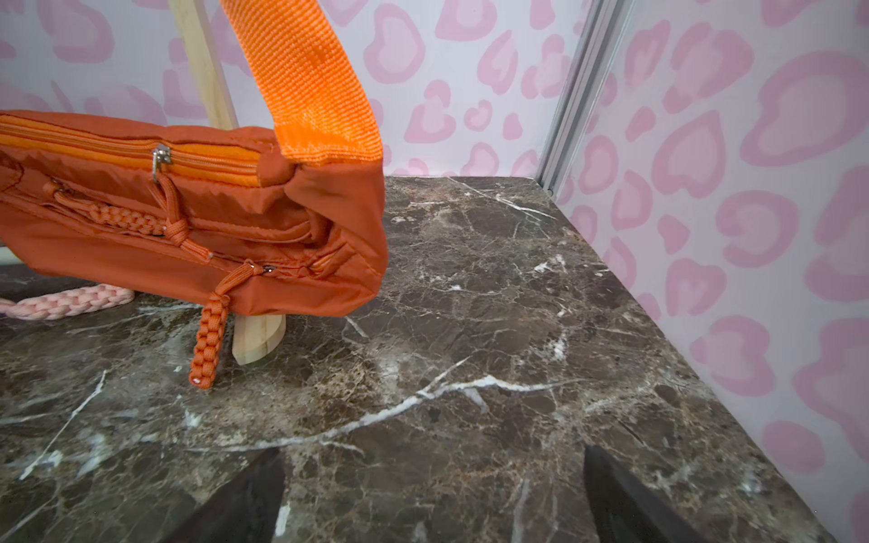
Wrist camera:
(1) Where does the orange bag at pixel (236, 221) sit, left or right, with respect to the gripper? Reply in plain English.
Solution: With respect to the fingers, the orange bag at pixel (236, 221) is located on the left.
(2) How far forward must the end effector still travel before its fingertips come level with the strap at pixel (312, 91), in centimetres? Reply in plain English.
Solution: To be level with the strap at pixel (312, 91), the gripper must still advance 5.5cm.
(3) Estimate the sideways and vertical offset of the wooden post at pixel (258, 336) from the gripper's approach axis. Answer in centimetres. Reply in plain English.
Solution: To line the gripper up with the wooden post at pixel (258, 336) in its own frame, it should move 12.2cm left and 3.9cm down.
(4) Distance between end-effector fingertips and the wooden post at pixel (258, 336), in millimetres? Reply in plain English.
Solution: The gap from the gripper tips to the wooden post at pixel (258, 336) is around 163mm.
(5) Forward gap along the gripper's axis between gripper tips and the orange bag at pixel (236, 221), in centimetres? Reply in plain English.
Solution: The approach depth from the fingertips to the orange bag at pixel (236, 221) is about 9.8cm.
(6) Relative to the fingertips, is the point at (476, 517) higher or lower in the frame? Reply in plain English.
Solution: In the frame, the point at (476, 517) appears lower than the fingertips.
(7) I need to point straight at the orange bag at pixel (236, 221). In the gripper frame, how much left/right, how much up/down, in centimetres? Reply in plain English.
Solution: The alignment correction needed for the orange bag at pixel (236, 221) in gripper coordinates is 11.2cm left and 3.7cm up.
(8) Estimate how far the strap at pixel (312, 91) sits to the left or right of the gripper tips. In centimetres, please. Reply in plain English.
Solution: Compared with the fingertips, the strap at pixel (312, 91) sits off to the side by 4.6cm left.
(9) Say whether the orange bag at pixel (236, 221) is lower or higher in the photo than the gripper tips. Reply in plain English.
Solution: The orange bag at pixel (236, 221) is higher in the photo.
